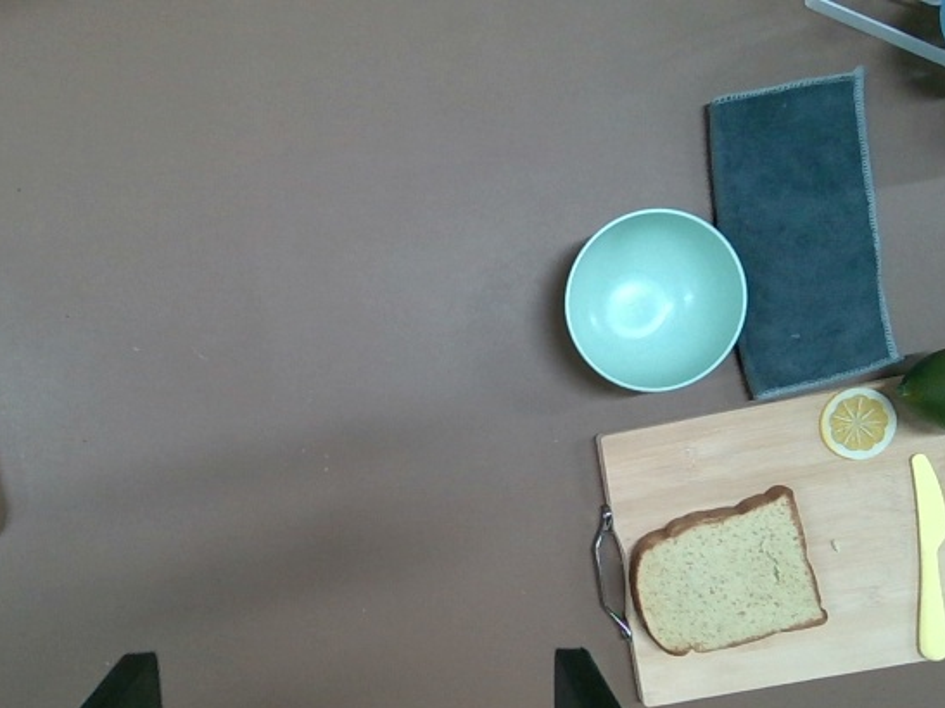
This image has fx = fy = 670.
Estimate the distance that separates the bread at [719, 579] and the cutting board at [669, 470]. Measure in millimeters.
A string stretched from the bread at [719, 579] to the cutting board at [669, 470] would measure 96 mm.
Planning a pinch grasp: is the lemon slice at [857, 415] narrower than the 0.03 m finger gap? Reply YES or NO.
NO.
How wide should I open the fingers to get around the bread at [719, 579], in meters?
The bread at [719, 579] is approximately 0.140 m in width.
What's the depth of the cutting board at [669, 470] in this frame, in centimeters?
The estimated depth of the cutting board at [669, 470] from the camera is 54.4 cm.
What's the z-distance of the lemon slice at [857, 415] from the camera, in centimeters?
Measured from the camera, the lemon slice at [857, 415] is 53.2 cm away.
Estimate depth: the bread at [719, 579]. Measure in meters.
The range from the camera to the bread at [719, 579] is 0.537 m.
